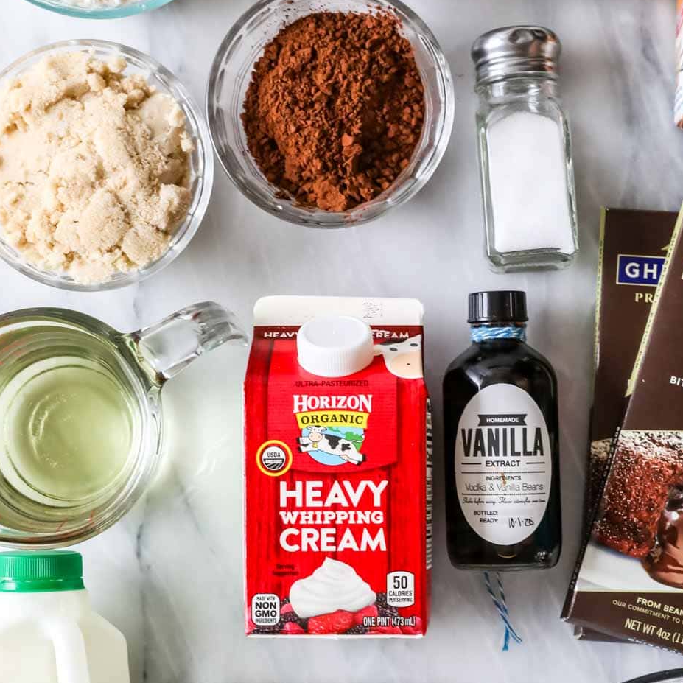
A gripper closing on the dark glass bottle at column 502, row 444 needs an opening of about 0.045 metres.
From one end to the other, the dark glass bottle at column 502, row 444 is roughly 0.112 metres.
